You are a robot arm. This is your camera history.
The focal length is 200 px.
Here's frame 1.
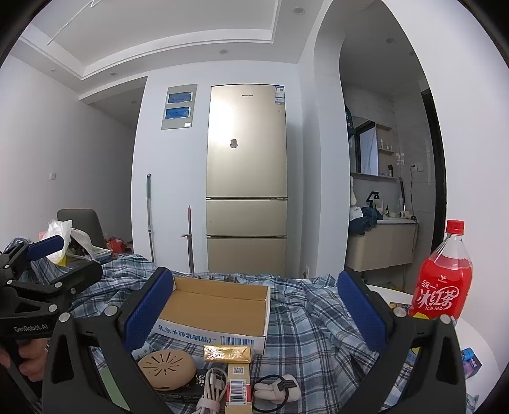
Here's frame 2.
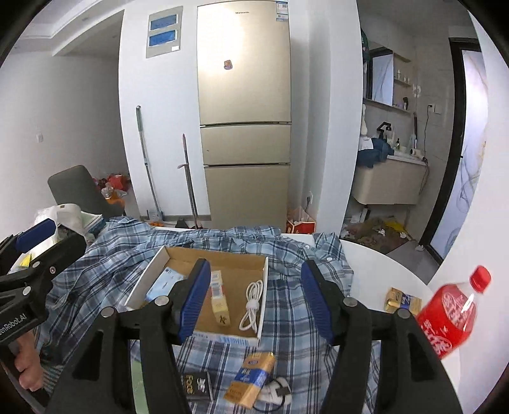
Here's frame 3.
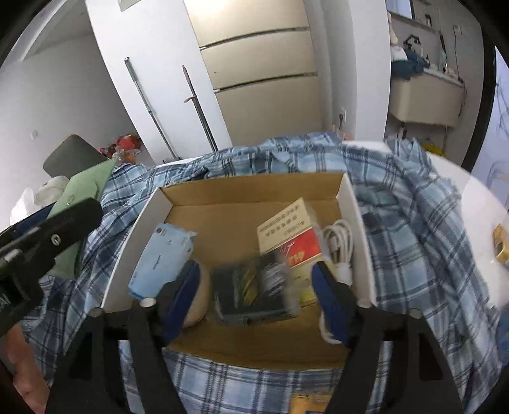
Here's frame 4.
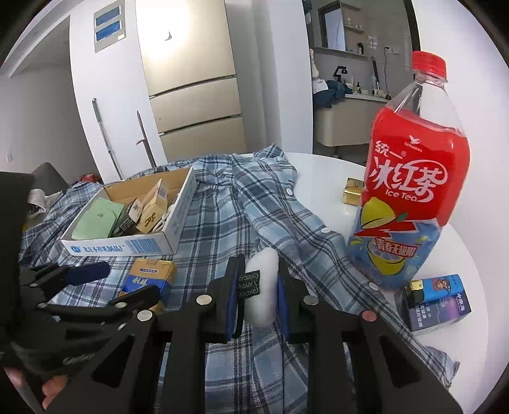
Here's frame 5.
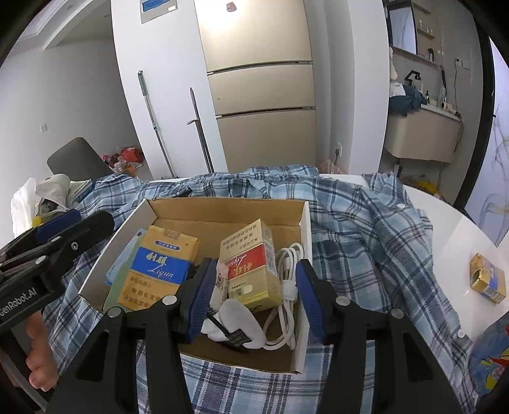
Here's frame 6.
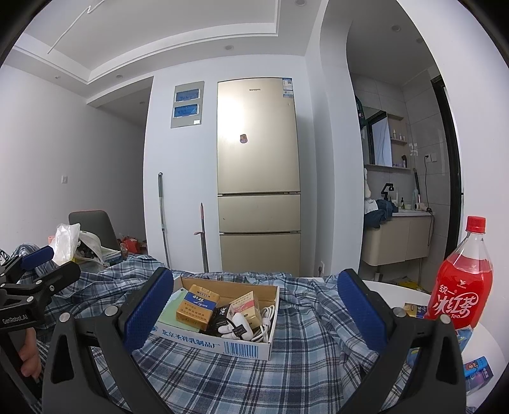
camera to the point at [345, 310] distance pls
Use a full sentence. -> From the lens, the point at [345, 310] is about 0.28 m away.
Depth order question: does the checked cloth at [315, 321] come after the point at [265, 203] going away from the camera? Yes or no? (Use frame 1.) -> No.
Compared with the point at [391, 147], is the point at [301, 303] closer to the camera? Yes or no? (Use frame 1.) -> Yes.
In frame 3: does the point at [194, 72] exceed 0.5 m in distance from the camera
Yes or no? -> Yes.
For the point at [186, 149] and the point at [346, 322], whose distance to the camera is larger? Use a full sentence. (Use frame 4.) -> For the point at [186, 149] versus the point at [346, 322], the deeper object is the point at [186, 149].
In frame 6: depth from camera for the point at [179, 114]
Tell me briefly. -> The camera depth at the point at [179, 114] is 1.68 m.
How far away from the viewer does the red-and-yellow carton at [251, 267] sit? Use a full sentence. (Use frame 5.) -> From the lens, the red-and-yellow carton at [251, 267] is about 0.16 m away.
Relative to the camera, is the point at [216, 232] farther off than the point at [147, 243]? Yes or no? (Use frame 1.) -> No.
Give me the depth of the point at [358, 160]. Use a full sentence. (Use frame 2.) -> The camera is separated from the point at [358, 160] by 1.21 m.
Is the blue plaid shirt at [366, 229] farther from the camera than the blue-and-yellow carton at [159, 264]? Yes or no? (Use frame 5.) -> Yes.
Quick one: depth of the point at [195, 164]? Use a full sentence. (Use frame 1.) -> In camera coordinates, the point at [195, 164] has a depth of 1.70 m.
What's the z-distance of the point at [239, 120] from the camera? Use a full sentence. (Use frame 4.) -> The camera sees the point at [239, 120] at a depth of 1.07 m.
